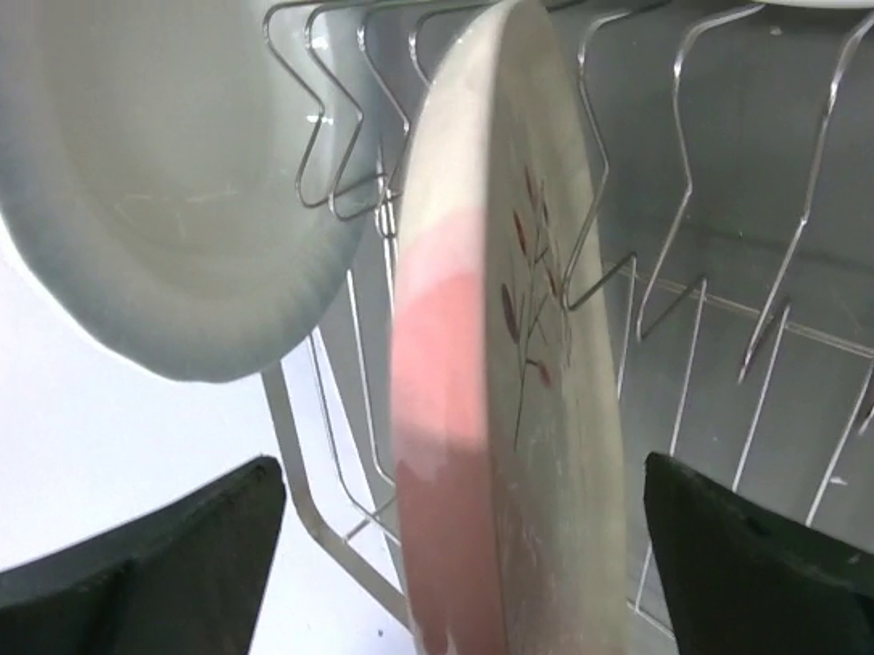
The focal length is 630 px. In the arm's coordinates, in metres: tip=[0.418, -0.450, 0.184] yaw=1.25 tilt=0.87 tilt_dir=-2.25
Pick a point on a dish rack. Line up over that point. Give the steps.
Dish rack: at (771, 306)
Where the gripper would land: (774, 277)
Offset right in the picture ≈ 0.002 m
Offset up in the picture ≈ -0.012 m
Picture right, in the arm's axes = (cos(yaw), sin(yaw)) = (cos(1.25), sin(1.25)) = (0.315, 0.949)
Picture up, in the arm's axes = (-sin(yaw), cos(yaw)) = (-0.949, 0.315)
Move = offset right × picture right + offset up × picture up = 0.002 × (0.315, 0.949) + (-0.012) × (-0.949, 0.315) = (0.012, -0.002) m
New position = tip + move = (0.418, -0.450) + (0.012, -0.002) = (0.430, -0.452) m
Distance to move = √(0.012² + (-0.002)²) = 0.012 m
Already lined up (within 0.02 m)? 0.012 < 0.02, so yes
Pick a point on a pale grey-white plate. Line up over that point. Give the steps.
Pale grey-white plate: at (160, 177)
Where the gripper would land: (774, 277)
Offset right in the picture ≈ -0.142 m
Offset up in the picture ≈ 0.040 m
Picture right, in the arm's axes = (cos(yaw), sin(yaw)) = (cos(1.25), sin(1.25)) = (0.315, 0.949)
Picture up, in the arm's axes = (-sin(yaw), cos(yaw)) = (-0.949, 0.315)
Move = offset right × picture right + offset up × picture up = -0.142 × (0.315, 0.949) + 0.040 × (-0.949, 0.315) = (-0.083, -0.122) m
New position = tip + move = (0.418, -0.450) + (-0.083, -0.122) = (0.335, -0.572) m
Distance to move = √((-0.083)² + (-0.122)²) = 0.148 m
Already lined up (within 0.02 m)? 0.148 ≥ 0.02, so no
